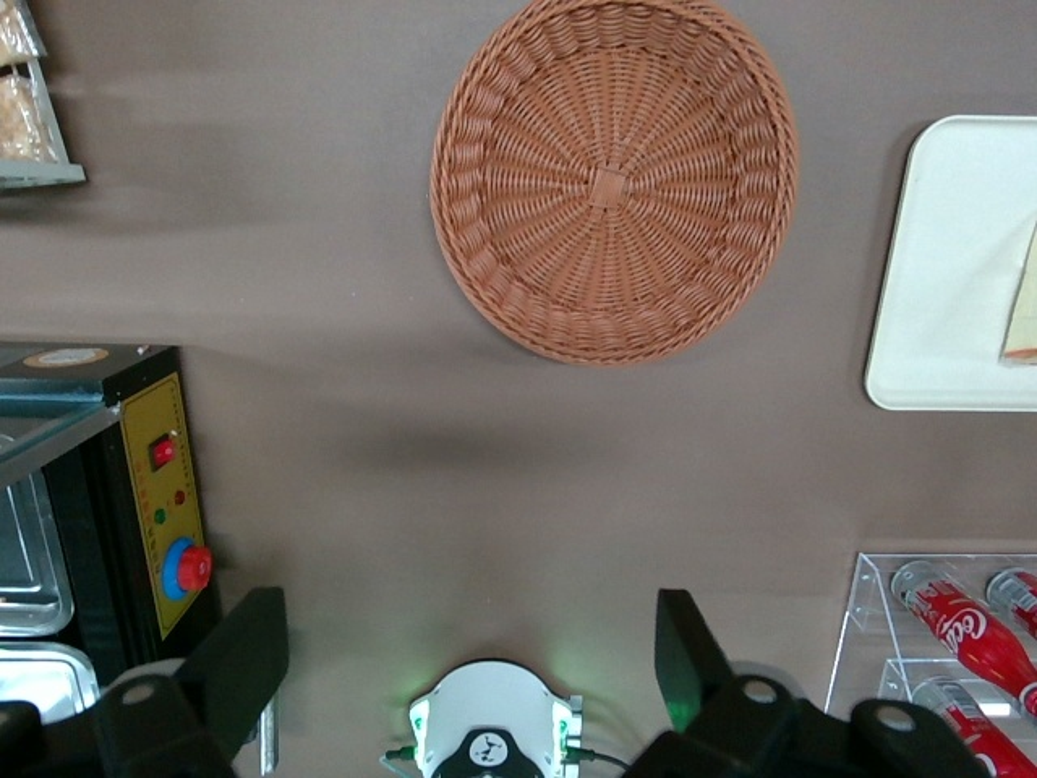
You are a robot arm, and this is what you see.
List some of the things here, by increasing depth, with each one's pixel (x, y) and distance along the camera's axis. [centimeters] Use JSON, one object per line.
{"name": "gray rack", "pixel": [44, 175], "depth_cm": 49.5}
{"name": "round wicker basket", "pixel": [611, 180], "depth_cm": 54.0}
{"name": "white rectangular tray", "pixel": [966, 222], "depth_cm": 56.5}
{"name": "red soda bottle", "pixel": [963, 624], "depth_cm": 58.4}
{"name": "red soda bottle", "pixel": [943, 696], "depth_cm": 62.8}
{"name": "clear plastic bin", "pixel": [885, 652], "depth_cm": 71.7}

